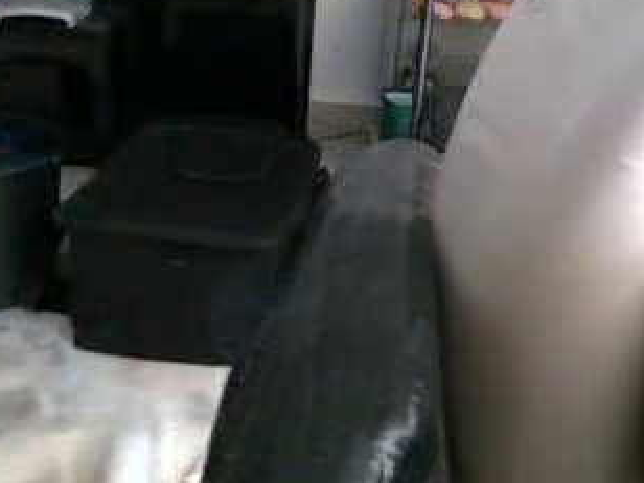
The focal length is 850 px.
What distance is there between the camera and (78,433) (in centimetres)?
118.7

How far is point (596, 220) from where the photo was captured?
6.0 cm

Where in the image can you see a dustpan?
(642,38)

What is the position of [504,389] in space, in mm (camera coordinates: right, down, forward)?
(15, 12, 67)

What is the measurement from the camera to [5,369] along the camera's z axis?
1295mm

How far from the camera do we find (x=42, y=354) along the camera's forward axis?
1.33 meters

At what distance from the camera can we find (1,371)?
1.29 metres

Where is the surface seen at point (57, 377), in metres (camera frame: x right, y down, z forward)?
(-0.377, 0.193, 1.286)

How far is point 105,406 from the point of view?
1238 mm

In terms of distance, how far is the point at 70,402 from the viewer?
1.24 meters

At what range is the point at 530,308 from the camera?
6.4 cm
